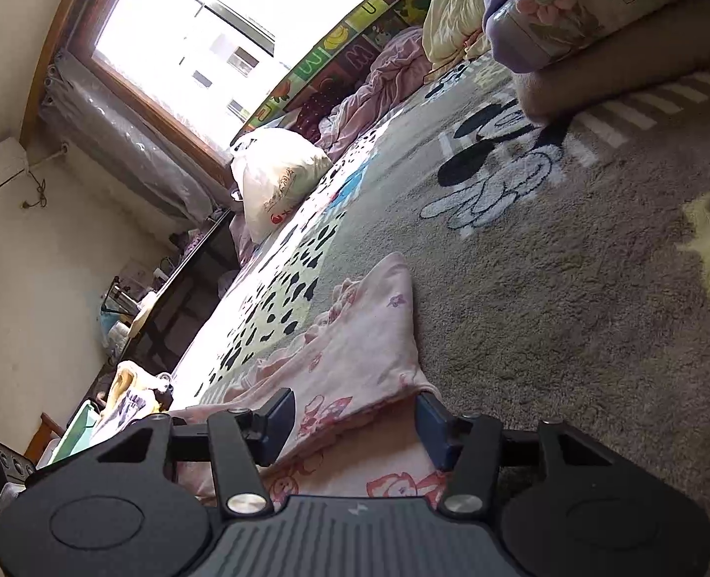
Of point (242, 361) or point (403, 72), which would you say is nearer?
point (242, 361)

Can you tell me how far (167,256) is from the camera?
7.415 feet

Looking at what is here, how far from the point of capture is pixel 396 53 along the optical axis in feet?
3.568

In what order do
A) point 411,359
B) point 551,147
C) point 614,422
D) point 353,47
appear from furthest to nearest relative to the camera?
point 353,47 → point 551,147 → point 411,359 → point 614,422

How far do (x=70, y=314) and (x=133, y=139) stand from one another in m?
1.029

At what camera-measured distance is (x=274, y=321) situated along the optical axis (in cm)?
42.5

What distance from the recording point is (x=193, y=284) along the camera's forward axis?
226.2cm

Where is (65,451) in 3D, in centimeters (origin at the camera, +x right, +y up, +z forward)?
(-108.5, -58.6, 95.4)

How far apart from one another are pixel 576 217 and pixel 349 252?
0.855 ft

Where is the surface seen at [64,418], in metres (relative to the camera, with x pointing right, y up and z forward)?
(-1.447, -0.619, 1.320)

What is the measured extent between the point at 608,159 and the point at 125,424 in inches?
26.60

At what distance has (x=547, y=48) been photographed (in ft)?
0.611

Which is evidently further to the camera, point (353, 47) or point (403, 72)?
point (353, 47)

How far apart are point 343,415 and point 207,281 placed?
7.865 feet

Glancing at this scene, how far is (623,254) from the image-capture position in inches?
4.79

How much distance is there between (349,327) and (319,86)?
5.175 ft

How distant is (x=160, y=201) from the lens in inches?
75.43

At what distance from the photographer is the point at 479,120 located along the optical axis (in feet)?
1.196

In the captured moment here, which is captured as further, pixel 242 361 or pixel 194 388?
pixel 194 388

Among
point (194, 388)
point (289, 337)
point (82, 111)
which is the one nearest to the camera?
point (289, 337)

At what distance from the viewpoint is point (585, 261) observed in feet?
0.451

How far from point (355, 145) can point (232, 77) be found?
107.3 cm

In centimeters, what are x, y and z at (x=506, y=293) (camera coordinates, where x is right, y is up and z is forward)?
(7.3, -0.2, 16.7)
